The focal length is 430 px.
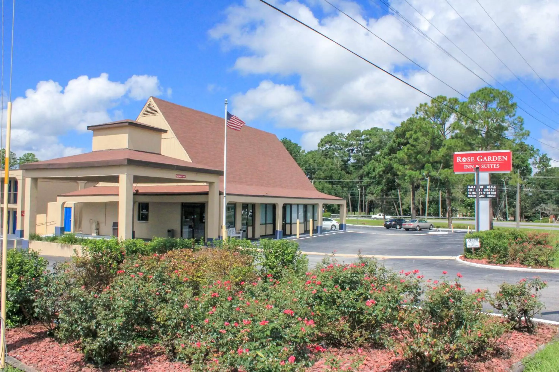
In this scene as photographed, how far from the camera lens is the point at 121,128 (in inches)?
882

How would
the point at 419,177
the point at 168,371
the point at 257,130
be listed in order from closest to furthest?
1. the point at 168,371
2. the point at 257,130
3. the point at 419,177

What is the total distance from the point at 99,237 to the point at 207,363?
24950mm

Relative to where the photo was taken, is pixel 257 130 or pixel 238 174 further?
pixel 257 130

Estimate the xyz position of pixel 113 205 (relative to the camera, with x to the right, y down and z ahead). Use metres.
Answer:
(-11.62, 1.38, 29.77)

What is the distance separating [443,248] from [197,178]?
617 inches

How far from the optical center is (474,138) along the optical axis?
142ft

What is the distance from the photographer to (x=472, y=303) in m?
5.86

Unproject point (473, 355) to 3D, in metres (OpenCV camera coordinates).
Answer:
(2.75, 2.41, 6.04)

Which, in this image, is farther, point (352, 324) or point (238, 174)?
point (238, 174)

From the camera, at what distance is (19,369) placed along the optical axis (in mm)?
5770

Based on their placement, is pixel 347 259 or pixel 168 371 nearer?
pixel 168 371

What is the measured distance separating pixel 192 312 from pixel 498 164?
75.5ft

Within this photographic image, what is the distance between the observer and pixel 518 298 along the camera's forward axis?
7387 mm

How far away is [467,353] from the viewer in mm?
5312

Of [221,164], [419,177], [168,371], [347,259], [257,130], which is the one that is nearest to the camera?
[168,371]

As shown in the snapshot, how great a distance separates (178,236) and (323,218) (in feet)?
60.6

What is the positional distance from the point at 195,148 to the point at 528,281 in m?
21.1

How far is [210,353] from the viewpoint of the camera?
5359 millimetres

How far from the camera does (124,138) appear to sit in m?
22.4

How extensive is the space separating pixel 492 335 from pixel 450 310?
0.86m

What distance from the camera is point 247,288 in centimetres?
719

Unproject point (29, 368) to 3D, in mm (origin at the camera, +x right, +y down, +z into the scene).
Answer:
(-3385, 2479, 5758)
